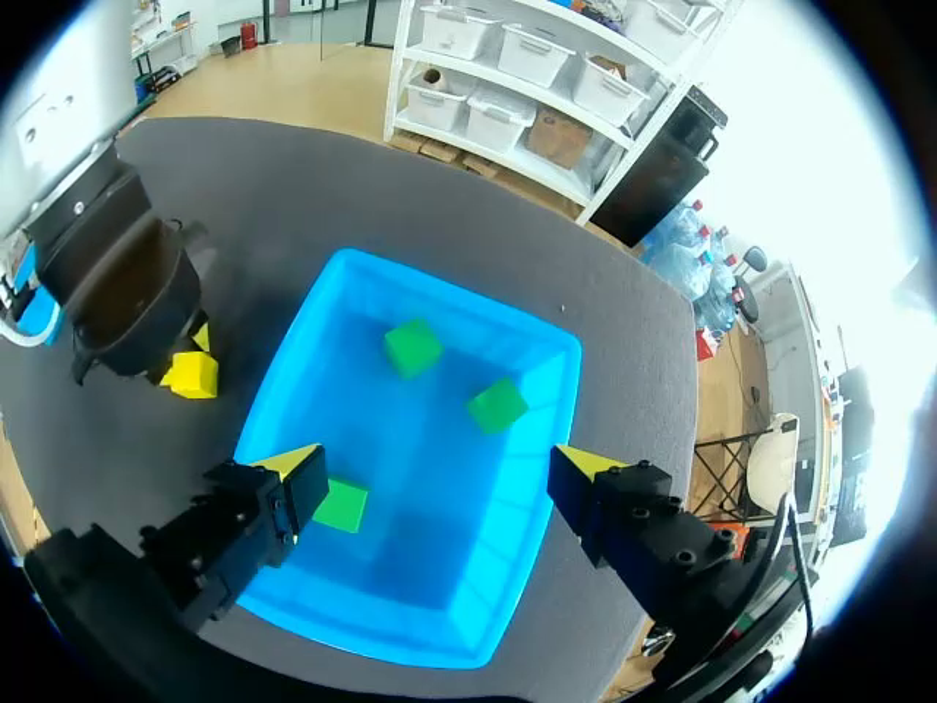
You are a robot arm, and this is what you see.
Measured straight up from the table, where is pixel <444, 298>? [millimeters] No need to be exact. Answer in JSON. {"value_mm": 69}
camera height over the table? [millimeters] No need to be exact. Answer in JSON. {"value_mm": 230}
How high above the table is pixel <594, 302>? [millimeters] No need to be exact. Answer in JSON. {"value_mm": 0}
